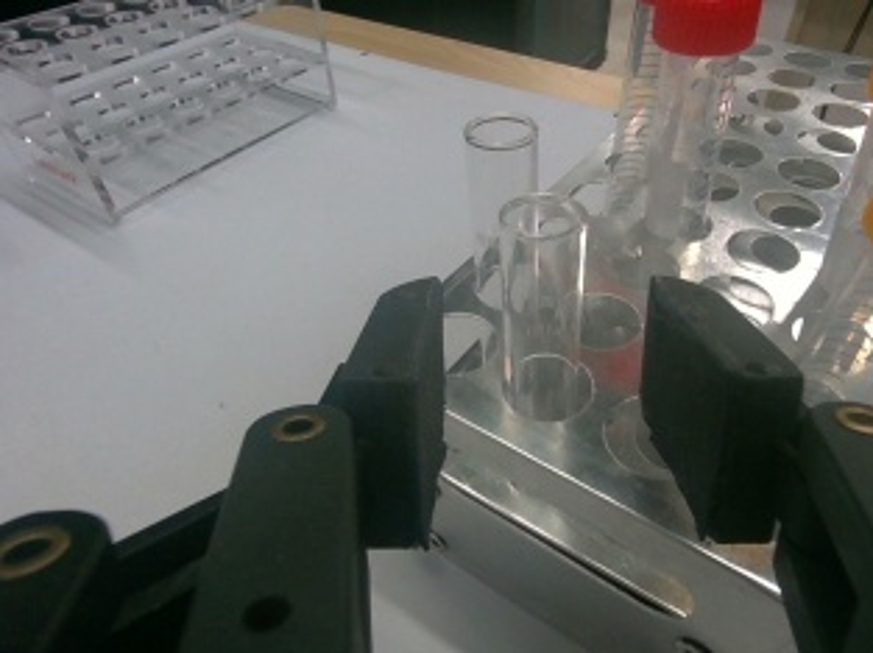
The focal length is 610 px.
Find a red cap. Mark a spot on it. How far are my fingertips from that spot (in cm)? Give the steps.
Where the fingertips would meet: pixel (549, 370), depth ~ 11.2 cm
Red cap: pixel (709, 34), depth ~ 11.9 cm
Ahead = object depth - fingertip depth = 11.9 - 11.2 = 0.7 cm
Right of the fingertips ~ 3.2 cm
Down from the fingertips ~ -6.6 cm
Total distance = sqrt(ahead**2 + right**2 + down**2) = sqrt(0.7**2 + 3.2**2 + (-6.6)**2) = 7.4 cm
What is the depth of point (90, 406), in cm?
21.5
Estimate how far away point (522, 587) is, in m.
0.158
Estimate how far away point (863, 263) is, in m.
0.091
